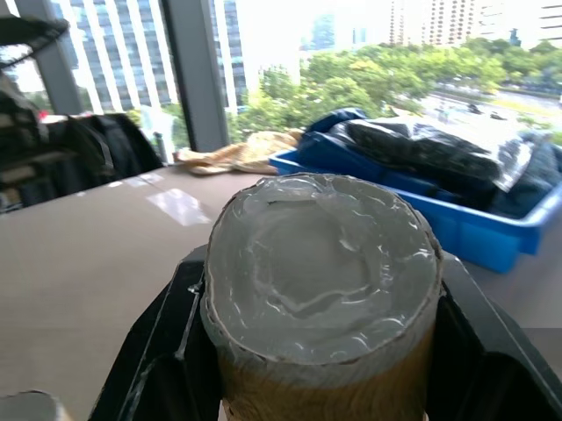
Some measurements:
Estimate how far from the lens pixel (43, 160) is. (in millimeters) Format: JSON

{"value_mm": 234}

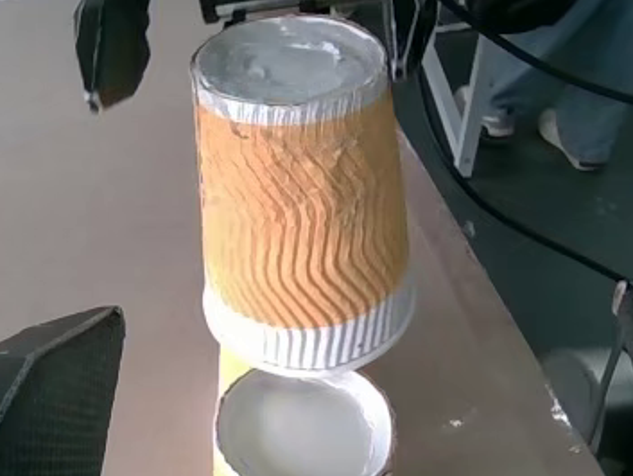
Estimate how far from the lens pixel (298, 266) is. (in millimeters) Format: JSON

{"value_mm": 183}

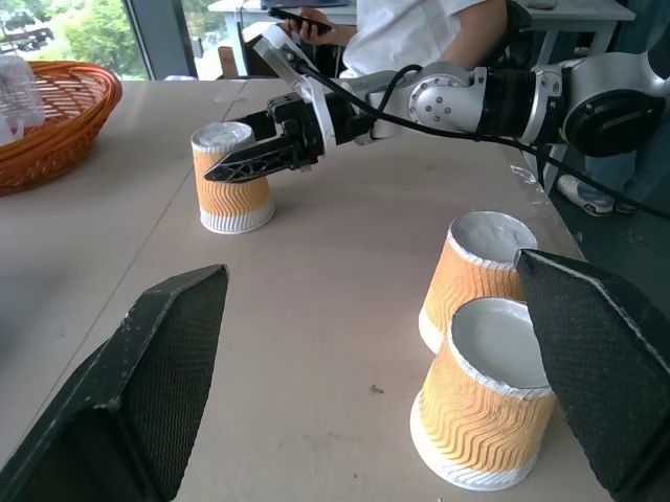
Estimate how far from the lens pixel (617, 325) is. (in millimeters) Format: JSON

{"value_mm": 66}

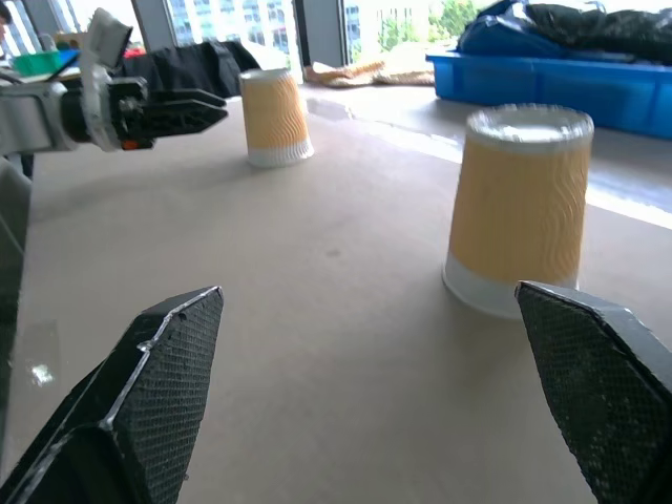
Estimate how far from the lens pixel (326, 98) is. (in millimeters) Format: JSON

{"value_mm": 674}

